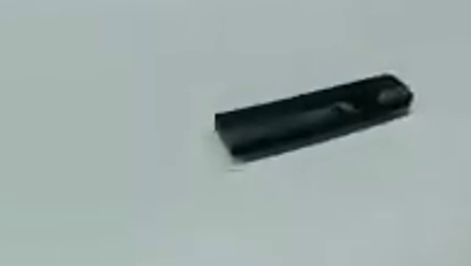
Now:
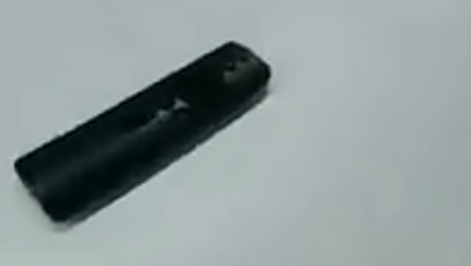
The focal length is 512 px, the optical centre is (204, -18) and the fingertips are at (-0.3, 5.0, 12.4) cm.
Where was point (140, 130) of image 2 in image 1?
[310, 113]
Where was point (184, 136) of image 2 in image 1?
[341, 125]
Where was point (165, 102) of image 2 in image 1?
[332, 101]
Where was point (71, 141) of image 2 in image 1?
[262, 110]
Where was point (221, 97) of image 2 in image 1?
[372, 107]
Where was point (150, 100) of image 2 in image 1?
[322, 97]
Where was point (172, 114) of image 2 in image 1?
[335, 110]
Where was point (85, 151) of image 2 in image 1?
[270, 118]
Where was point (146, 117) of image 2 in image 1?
[316, 106]
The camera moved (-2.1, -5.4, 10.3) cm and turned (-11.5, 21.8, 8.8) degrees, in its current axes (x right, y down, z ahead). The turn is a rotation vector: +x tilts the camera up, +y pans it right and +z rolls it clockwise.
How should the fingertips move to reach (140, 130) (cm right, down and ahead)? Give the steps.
Same point in image 1: (310, 113)
Lens distortion: small
Corrected for the turn = (310, 113) rotated by (11.5, -21.8, -8.8) degrees = (123, 4)
Disparity in y = 4 - 130 = -126 px
Pixels from centre = 4 - (-18) = 22 px
Depth = (focal length · move down - pixels from centre · move ahead) / disparity = (512 · (-5.4) - 22 · 10.3) / (-126) = (-2764.8 - 226.6) / (-126) = -2991.4 / (-126) = 23.7 cm
Right of the camera ≈ -3.1 cm
Down from the camera ≈ 7.1 cm
From the fingertips = (right, down, depth) - fingertips = (-3.1, 7.1, 23.7) - (-0.3, 5.0, 12.4) = (-2.8, 2.1, 11.3) cm
Between the fingers? no
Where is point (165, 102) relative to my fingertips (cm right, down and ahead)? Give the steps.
Same point in image 1: (332, 101)
Lens distortion: small
Corrected for the turn = (332, 101) rotated by (11.5, -21.8, -8.8) degrees = (142, -11)
Disparity in y = -11 - 102 = -113 px
Pixels from centre = -11 - (-18) = 7 px
Depth = (focal length · move down - pixels from centre · move ahead) / disparity = (512 · (-5.4) - 7 · 10.3) / (-113) = (-2764.8 - 72.1) / (-113) = -2836.9 / (-113) = 25.1 cm
Right of the camera = (x - centre x) · depth / focal length = (165 - 204) · 25.1 / 512 = -1.9 cm
Down from the camera = (y - centre y) · depth / focal length = (102 - (-18)) · 25.1 / 512 = 5.9 cm
From the fingertips = (right, down, depth) - fingertips = (-1.9, 5.9, 25.1) - (-0.3, 5.0, 12.4) = (-1.6, 0.9, 12.7) cm
Between the fingers? no
